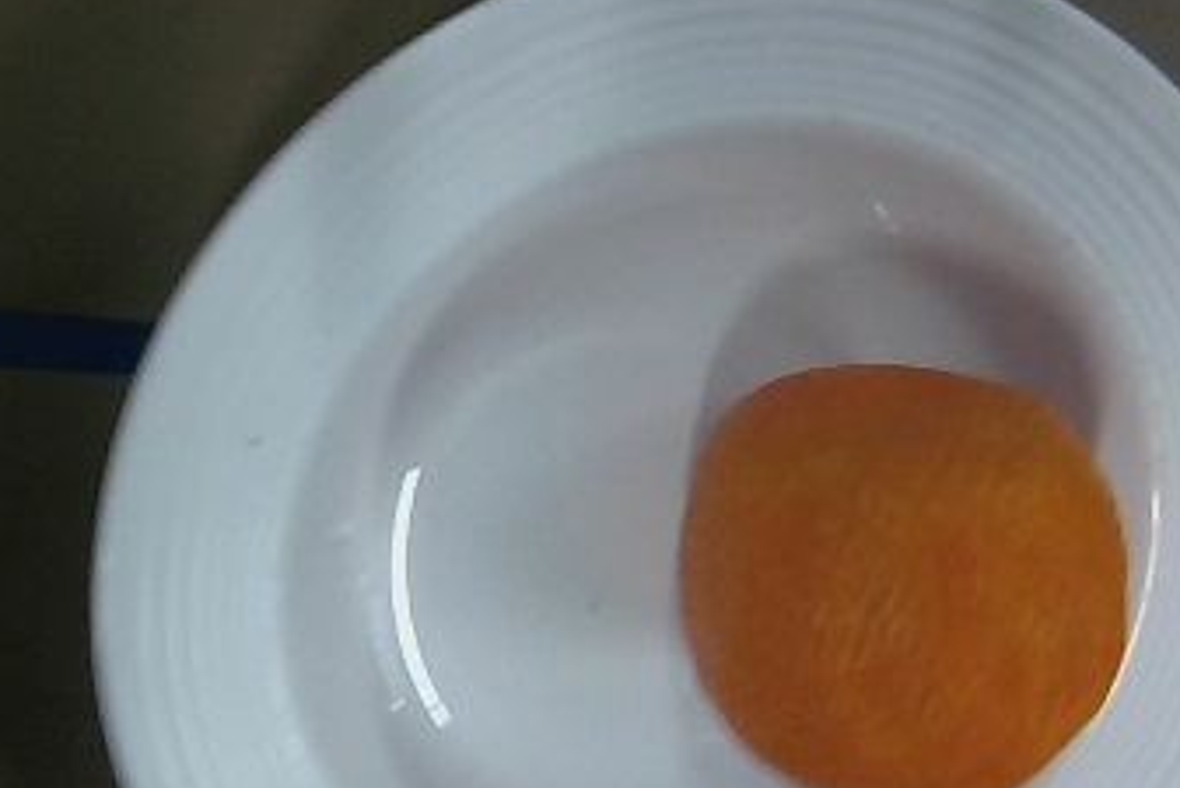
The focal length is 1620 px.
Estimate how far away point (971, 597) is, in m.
0.243
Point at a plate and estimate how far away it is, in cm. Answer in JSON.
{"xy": [435, 786], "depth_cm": 29.7}
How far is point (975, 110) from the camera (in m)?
0.263
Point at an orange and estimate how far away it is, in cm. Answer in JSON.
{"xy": [901, 541], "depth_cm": 24.4}
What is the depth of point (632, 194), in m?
0.266
